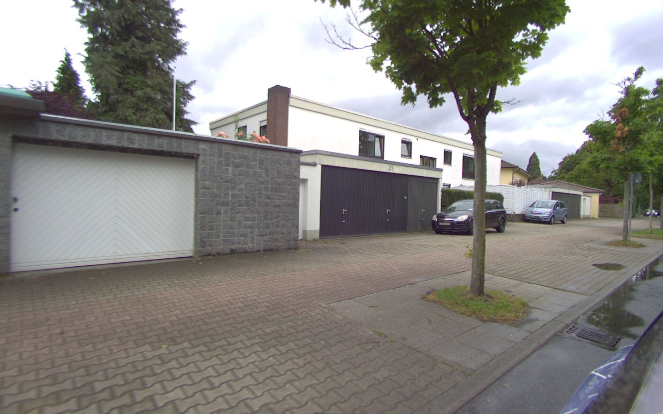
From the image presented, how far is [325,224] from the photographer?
39.4ft

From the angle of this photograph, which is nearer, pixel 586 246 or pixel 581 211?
pixel 586 246

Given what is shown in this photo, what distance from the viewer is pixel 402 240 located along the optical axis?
36.4 feet

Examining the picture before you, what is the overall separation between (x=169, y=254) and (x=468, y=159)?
29045mm

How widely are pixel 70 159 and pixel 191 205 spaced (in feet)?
6.95

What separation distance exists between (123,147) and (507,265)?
819 centimetres

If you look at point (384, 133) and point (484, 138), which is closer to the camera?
point (484, 138)

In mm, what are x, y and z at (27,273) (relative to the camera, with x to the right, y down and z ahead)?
(-4533, 1031, 5188)

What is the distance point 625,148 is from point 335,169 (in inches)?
426

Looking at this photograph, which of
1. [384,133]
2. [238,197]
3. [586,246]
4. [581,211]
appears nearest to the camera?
[238,197]

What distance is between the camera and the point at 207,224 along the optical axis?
6922 mm

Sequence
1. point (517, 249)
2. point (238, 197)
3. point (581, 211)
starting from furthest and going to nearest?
1. point (581, 211)
2. point (517, 249)
3. point (238, 197)

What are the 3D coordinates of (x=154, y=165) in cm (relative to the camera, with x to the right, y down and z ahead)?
(-331, -69, 656)

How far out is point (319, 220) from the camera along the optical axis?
38.6 feet

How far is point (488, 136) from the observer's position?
200 inches

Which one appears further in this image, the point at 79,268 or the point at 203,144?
the point at 203,144

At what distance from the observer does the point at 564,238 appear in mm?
13454

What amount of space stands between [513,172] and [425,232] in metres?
38.7

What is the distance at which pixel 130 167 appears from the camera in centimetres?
629

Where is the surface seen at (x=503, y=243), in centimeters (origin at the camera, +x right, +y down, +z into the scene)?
(579, 129, 1126)

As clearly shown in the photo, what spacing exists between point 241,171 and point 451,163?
996 inches

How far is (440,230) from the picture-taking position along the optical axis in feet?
48.8

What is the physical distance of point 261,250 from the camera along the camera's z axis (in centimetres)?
775
